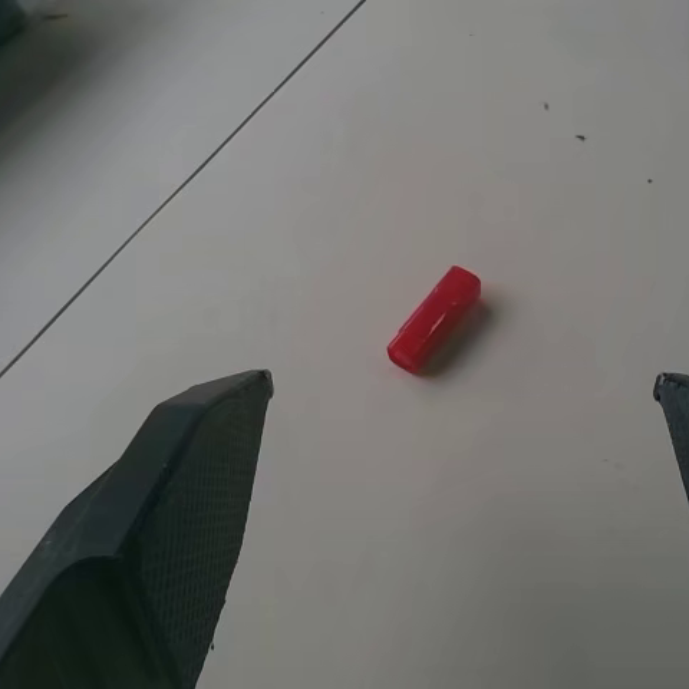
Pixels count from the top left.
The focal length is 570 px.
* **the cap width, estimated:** 11 mm
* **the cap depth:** 153 mm
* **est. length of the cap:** 33 mm
